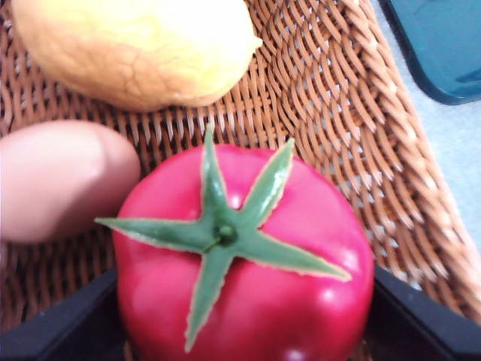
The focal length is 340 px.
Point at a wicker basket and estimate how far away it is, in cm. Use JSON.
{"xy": [361, 113], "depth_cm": 14.2}
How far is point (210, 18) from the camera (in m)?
0.130
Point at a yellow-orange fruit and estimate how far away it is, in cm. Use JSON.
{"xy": [135, 46], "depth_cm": 12.3}
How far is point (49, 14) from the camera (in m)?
0.121
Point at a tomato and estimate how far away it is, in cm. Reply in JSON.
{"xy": [301, 301], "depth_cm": 7.9}
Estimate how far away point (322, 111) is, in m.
0.160
